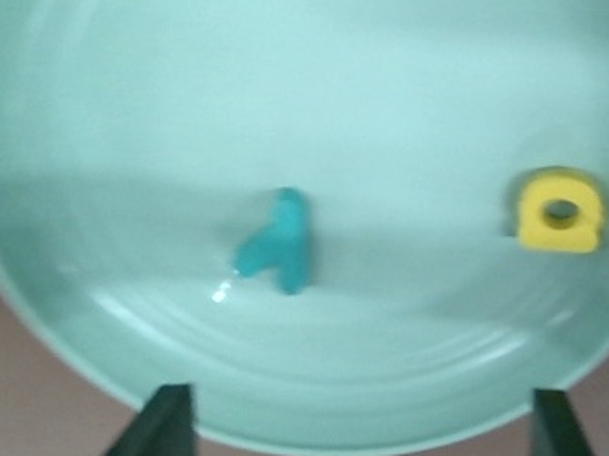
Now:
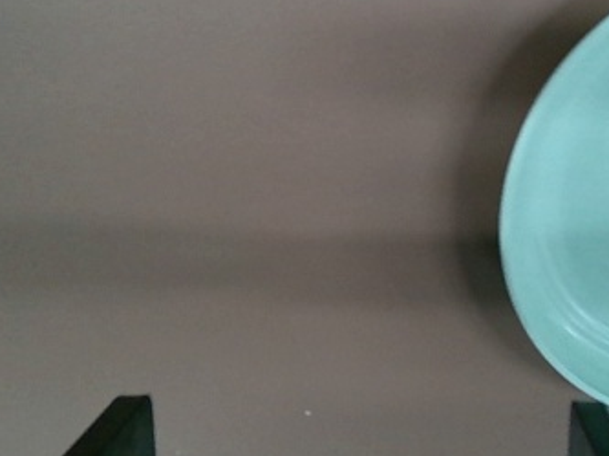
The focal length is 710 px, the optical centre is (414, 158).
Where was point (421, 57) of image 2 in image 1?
out of view
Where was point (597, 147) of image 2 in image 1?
[135, 83]
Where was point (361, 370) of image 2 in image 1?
out of view
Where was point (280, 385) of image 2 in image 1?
out of view
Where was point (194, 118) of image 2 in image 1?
out of view
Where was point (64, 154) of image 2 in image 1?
out of view
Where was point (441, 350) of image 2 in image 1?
out of view
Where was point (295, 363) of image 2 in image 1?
out of view
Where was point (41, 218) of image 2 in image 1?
out of view
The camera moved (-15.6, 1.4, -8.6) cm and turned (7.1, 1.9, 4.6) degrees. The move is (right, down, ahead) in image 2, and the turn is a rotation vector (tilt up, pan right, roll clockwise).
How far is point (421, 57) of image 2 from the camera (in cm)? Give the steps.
Match in image 1: out of view, so can't triangulate
Depth ≈ 27.0 cm
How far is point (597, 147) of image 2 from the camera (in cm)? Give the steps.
Match in image 1: (135, 83)
Lens distortion: small
Without the rotation = (135, 83) rotated by (-7.1, -1.9, -4.6) degrees = (107, 195)
Shift in x = 107 - 597 = -490 px
Pixels from centre = 107 - 414 = -307 px
Depth = (focal length × move right - pixels from centre × move ahead) / shift = (710 × (-15.6) - (-307) × (-8.6)) / (-490) = (-11076 - 2640.2) / (-490) = -13716.2 / (-490) = 28.0 cm
